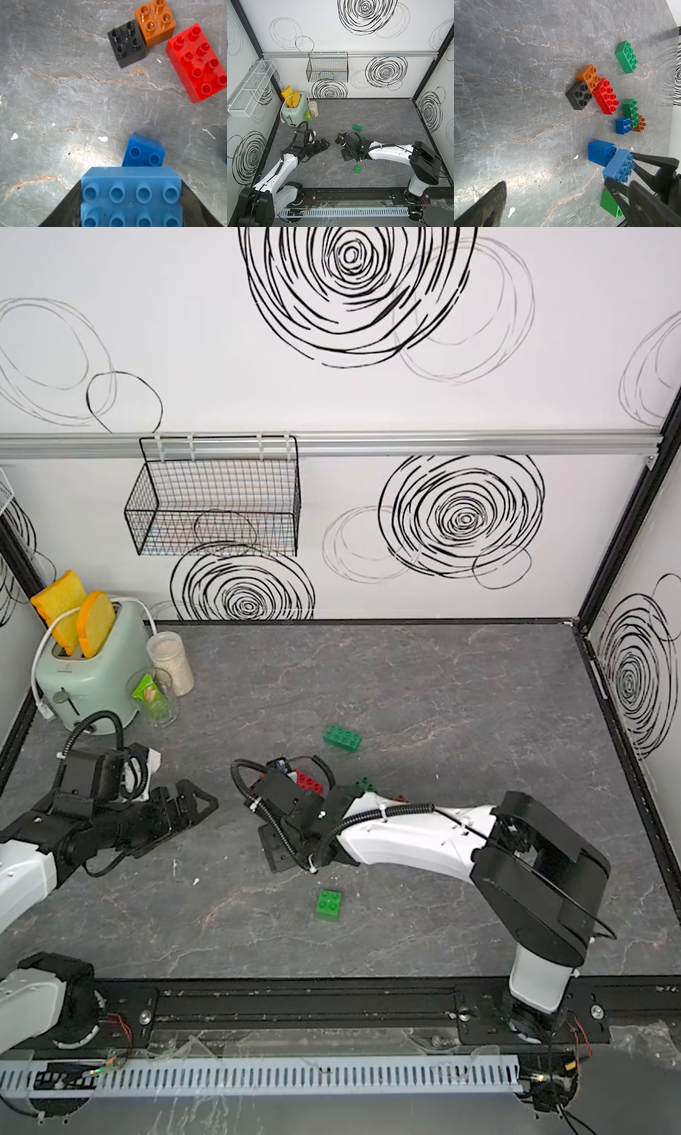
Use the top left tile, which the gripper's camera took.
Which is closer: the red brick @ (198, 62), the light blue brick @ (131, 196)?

light blue brick

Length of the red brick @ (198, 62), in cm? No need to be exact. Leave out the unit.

6

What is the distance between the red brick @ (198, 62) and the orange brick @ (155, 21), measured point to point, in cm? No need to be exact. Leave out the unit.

6

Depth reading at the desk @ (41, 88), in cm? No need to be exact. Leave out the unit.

16

